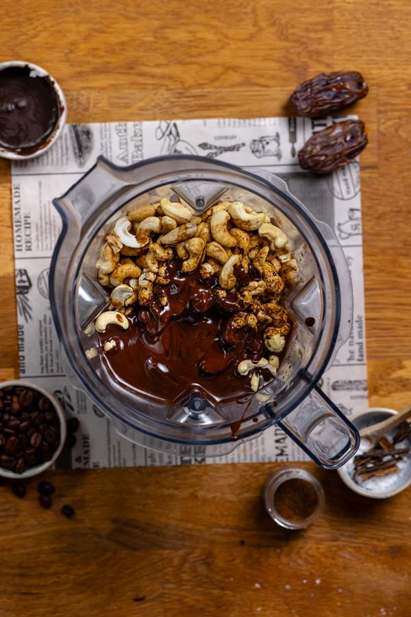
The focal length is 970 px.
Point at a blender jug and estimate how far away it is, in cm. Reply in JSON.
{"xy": [299, 303], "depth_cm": 64.8}
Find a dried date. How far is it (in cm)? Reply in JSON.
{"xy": [328, 92], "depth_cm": 70.3}
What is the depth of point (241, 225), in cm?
62.7
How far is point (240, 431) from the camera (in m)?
0.630
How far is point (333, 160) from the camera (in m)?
0.704
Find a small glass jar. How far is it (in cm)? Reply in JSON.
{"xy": [274, 488], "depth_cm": 71.5}
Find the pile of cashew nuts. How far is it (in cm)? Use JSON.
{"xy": [205, 253], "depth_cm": 62.8}
